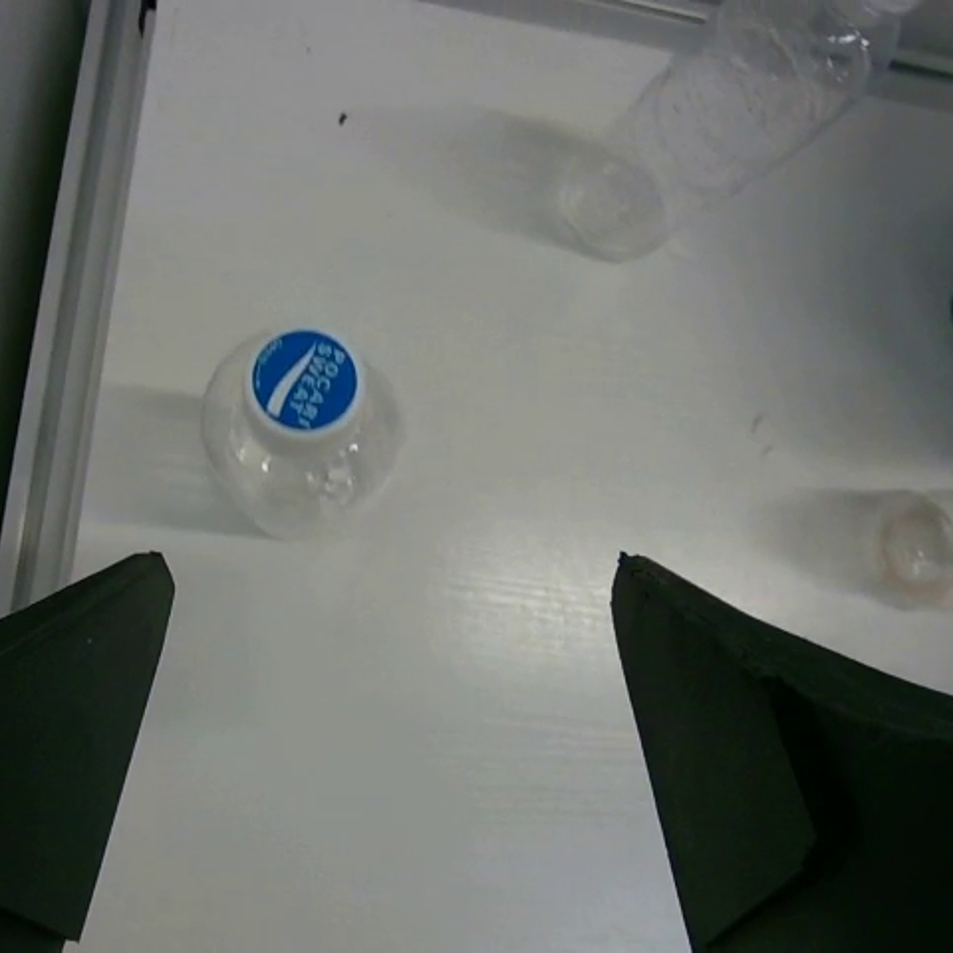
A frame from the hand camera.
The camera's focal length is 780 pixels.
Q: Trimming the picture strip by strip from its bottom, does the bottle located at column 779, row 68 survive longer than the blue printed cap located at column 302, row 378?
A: Yes.
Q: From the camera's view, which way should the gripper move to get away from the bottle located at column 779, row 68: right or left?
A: Left.
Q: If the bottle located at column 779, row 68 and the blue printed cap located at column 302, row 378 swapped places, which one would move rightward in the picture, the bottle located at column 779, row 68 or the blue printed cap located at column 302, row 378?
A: The blue printed cap.
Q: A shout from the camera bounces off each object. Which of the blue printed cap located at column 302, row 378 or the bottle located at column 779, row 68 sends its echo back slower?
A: The bottle.
